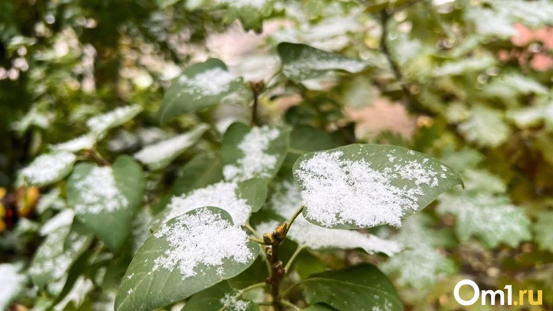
Roughly how far is the spot at column 115, row 176 from the green leaf near column 369, row 185 in the actual scene? Tell me briefly.
Answer: The distance is about 0.153 metres.
Depth to the green leaf near column 369, row 185, please. Tell me briefly.
Answer: The green leaf near column 369, row 185 sits about 0.208 metres away.
What depth does the camera see the spot at column 183, row 97 at? Tell me briefly.
Answer: I'd say 0.281 metres.
Give me the range from the camera to the spot at column 115, row 176. Tell me briefly.
Answer: It's roughly 0.287 metres from the lens.
Would the spot at column 243, row 248 be more than 0.4 metres from the camera in this shot? Answer yes or no.
Answer: No
Distance of the spot at column 282, row 142 from the lens? Tell me briefly.
Answer: Around 0.277 metres.
Could you tell me how far apart the spot at column 183, row 97 and the spot at column 243, row 248 really are? Tell me briefly.
Answer: Close to 0.108 metres.
